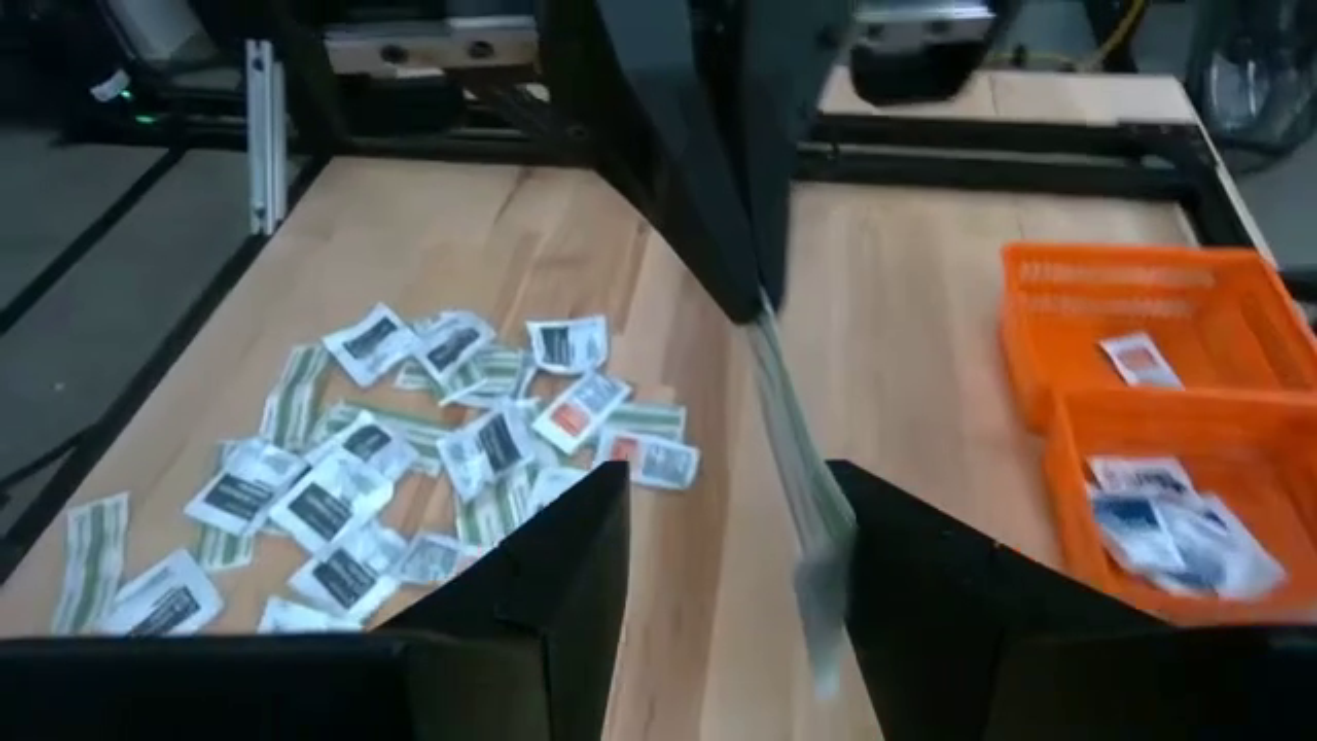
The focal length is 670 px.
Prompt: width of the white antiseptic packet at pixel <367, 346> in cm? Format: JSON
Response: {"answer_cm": 5.1}

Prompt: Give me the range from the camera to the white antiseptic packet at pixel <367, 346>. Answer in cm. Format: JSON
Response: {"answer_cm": 46.5}

